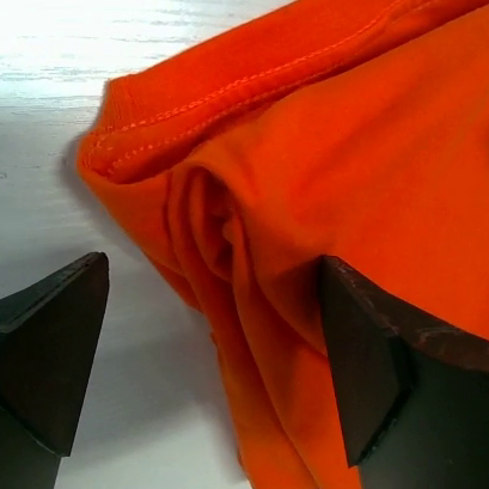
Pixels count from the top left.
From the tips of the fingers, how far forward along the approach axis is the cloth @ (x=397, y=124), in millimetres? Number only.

41

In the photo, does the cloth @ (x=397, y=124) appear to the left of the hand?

No.

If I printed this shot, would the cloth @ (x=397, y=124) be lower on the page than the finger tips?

No.

